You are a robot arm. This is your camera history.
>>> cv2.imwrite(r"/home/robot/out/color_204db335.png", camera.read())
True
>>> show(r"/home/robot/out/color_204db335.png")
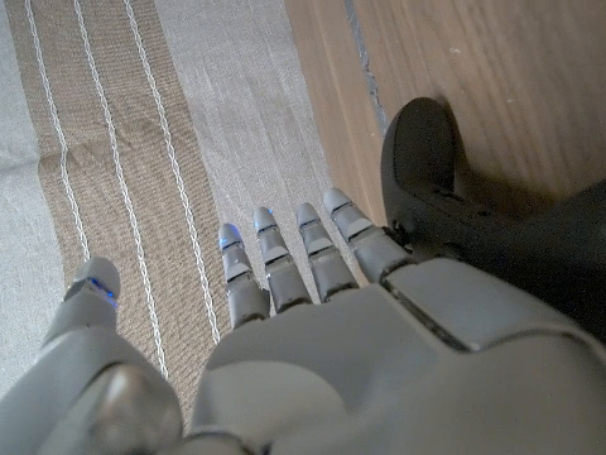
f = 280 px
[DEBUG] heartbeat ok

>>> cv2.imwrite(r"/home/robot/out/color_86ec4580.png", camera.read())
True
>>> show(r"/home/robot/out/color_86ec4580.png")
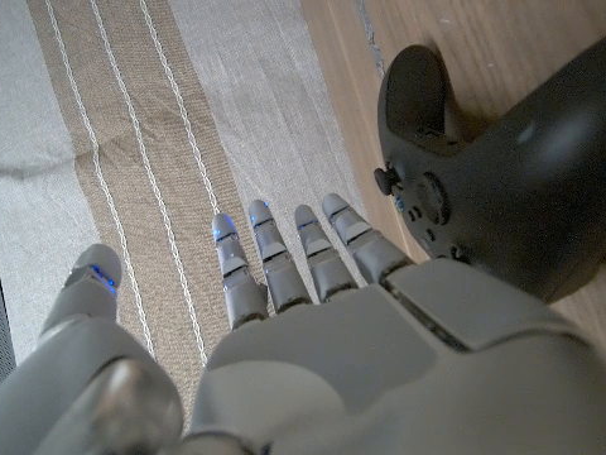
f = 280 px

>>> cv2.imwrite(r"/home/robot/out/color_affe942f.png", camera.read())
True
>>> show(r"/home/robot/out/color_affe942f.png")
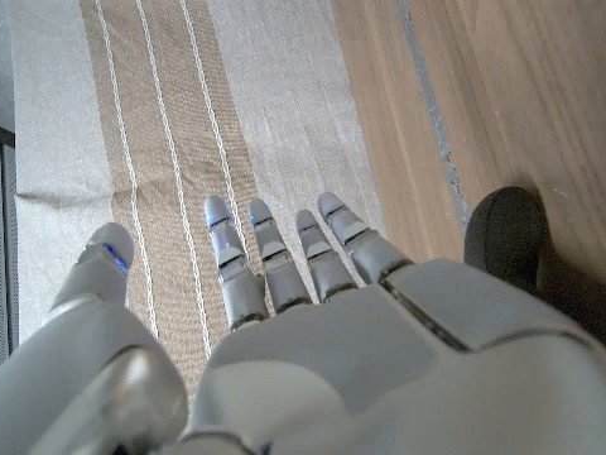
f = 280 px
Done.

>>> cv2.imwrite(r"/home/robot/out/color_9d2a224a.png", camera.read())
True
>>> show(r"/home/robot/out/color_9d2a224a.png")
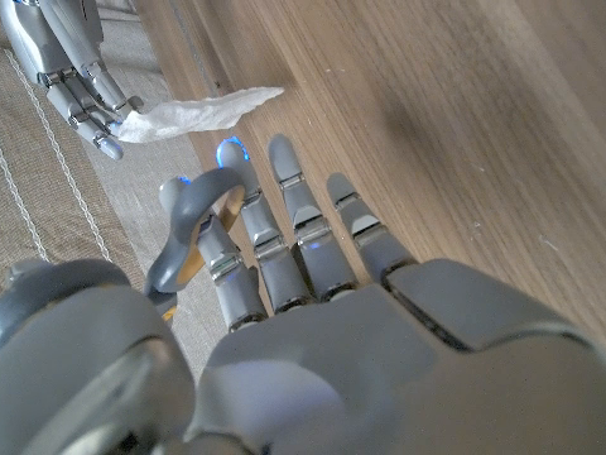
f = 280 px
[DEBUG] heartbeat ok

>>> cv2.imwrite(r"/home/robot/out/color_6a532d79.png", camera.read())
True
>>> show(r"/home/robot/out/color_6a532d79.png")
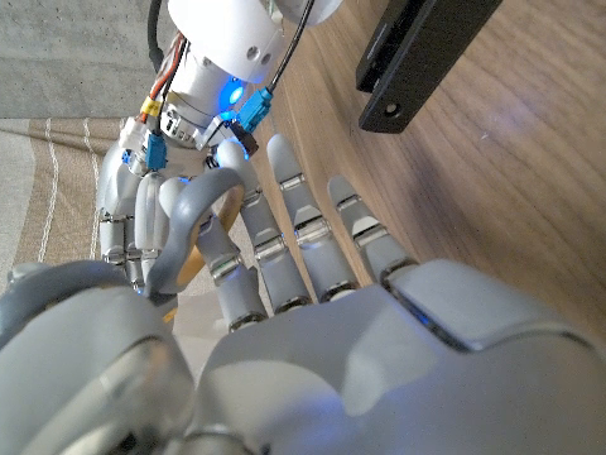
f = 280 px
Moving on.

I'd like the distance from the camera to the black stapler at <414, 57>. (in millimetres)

Around 188 mm.

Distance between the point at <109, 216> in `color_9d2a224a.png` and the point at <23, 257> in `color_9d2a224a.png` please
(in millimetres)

Around 177 mm.

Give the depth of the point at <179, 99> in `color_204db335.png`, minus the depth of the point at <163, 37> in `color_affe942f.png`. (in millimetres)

-103 mm.

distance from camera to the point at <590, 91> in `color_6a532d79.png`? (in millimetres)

Around 139 mm.

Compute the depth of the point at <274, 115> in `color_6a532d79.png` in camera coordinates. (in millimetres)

Around 596 mm.

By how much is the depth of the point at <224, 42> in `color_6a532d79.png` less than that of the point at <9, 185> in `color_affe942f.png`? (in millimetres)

989 mm.

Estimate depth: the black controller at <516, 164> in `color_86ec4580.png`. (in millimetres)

Around 103 mm.

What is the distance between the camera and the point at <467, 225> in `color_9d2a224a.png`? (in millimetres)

Around 207 mm.

